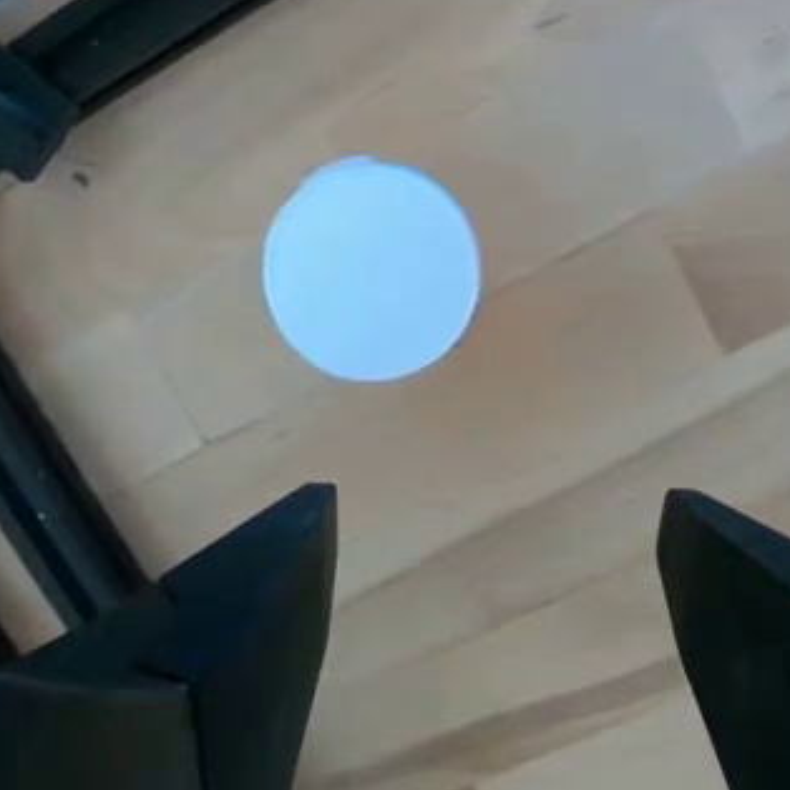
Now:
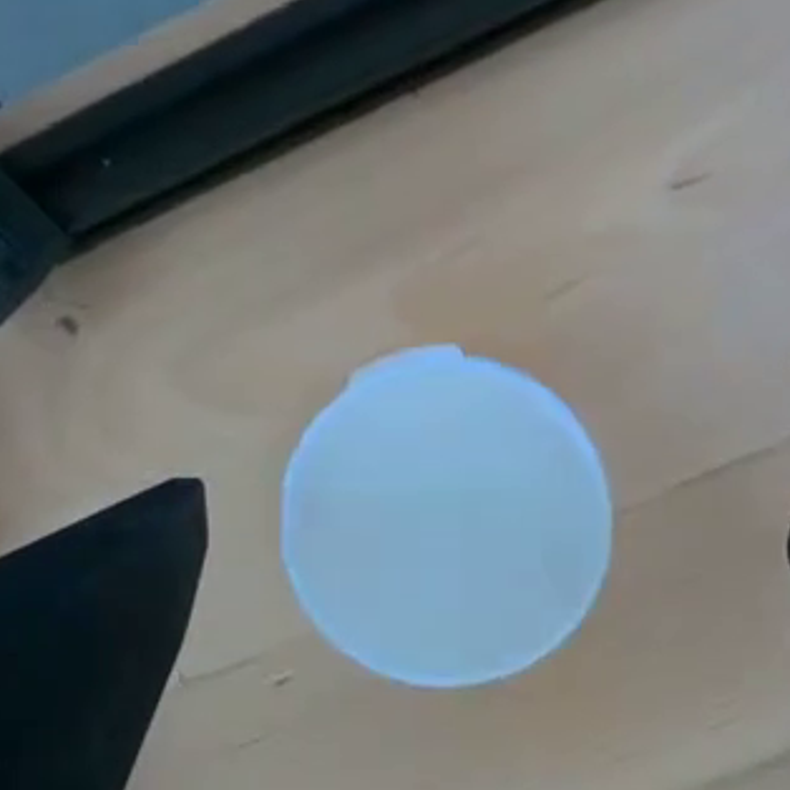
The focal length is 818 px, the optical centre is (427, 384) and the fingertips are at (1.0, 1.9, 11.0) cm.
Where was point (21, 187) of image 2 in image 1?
[33, 68]
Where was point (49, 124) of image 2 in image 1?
[50, 12]
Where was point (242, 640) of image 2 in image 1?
[248, 402]
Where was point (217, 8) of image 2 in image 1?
out of view
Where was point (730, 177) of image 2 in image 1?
[581, 15]
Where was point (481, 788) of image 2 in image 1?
[430, 489]
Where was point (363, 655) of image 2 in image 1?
[330, 362]
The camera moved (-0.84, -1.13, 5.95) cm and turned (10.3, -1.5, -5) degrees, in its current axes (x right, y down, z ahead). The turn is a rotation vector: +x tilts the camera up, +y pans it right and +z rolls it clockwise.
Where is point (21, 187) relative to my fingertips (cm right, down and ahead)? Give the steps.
In image 1: (33, 68)
Lens distortion: small
Without the rotation = (33, 68) rotated by (-10.3, 1.5, 5) degrees = (100, 201)
Disparity in x = 100 − 21 = 79 px
Pixels from centre = 100 − 427 = -327 px
Depth = (focal length × move right − pixels from centre × move ahead) / disparity = (818 × (-0.84) − (-327) × 5.95) / 79 = (-687.12 − (-1945.65)) / 79 = 1258.53 / 79 = 15.9 cm
Right of the camera = (x − centre x) × depth / focal length = (21 − 427) × 15.9 / 818 = -7.9 cm
Down from the camera = (y − centre y) × depth / focal length = (187 − 384) × 15.9 / 818 = -3.8 cm
From the fingertips = (right, down, depth) − fingertips = (-7.9, -3.8, 15.9) − (1.0, 1.9, 11.0) = (-8.9, -5.7, 4.9) cm
Would the fingertips close on that exact spot? no
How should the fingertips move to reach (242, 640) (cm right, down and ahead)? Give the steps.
In image 1: (248, 402)
Lens distortion: small
Without the rotation = (248, 402) rotated by (-10.3, 1.5, 5) degrees = (260, 535)
Disparity in y = 535 − 640 = -105 px
Pixels from centre = 535 − 384 = 151 px
Depth = (focal length × move down − pixels from centre × move ahead) / disparity = (818 × (-1.13) − 151 × 5.95) / (-105) = (-924.34 − 898.45) / (-105) = -1822.79 / (-105) = 17.4 cm
Right of the camera = (x − centre x) × depth / focal length = (242 − 427) × 17.4 / 818 = -3.9 cm
Down from the camera = (y − centre y) × depth / focal length = (640 − 384) × 17.4 / 818 = 5.4 cm
From the fingertips = (right, down, depth) − fingertips = (-3.9, 5.4, 17.4) − (1.0, 1.9, 11.0) = (-4.9, 3.5, 6.4) cm
Would the fingertips close on that exact spot? no
